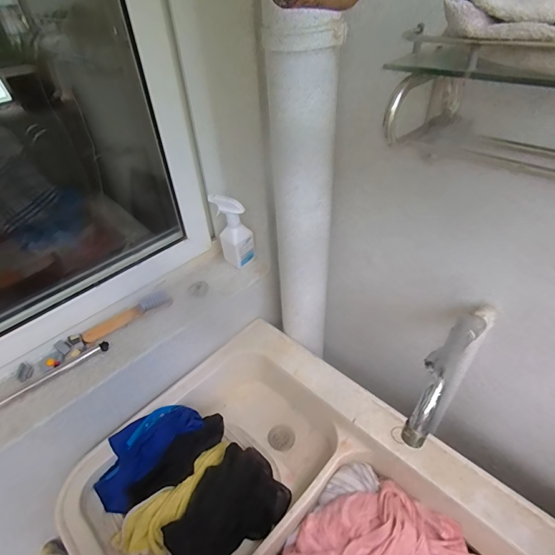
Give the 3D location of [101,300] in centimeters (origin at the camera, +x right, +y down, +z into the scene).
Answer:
(-38.2, 5.0, 75.8)

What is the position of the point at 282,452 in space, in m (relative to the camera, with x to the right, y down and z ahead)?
(0.011, 0.403, 0.830)

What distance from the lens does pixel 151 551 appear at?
2.004 feet

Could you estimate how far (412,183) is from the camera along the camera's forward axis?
0.607m

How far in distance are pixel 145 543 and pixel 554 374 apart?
0.741 meters

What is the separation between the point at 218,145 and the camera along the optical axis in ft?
2.648

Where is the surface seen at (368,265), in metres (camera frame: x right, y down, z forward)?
(0.196, -0.027, 0.786)

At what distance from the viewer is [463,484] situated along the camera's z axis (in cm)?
65.8

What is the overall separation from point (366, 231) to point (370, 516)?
54.8cm

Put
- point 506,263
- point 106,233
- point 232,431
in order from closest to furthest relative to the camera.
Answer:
1. point 506,263
2. point 232,431
3. point 106,233

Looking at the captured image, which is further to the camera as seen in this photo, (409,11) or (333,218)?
(333,218)

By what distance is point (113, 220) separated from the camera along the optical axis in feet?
5.228

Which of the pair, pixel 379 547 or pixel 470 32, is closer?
pixel 470 32

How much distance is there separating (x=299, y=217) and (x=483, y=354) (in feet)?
1.345

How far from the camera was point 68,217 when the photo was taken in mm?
1594

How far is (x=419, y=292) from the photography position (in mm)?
726

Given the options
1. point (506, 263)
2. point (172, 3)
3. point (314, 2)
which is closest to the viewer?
point (314, 2)

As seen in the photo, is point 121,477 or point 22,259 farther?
point 22,259

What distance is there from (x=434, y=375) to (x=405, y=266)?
36.8cm

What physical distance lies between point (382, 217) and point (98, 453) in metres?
0.740

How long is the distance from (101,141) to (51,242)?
0.595 m

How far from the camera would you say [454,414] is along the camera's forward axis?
0.792 metres

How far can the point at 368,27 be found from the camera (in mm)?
529
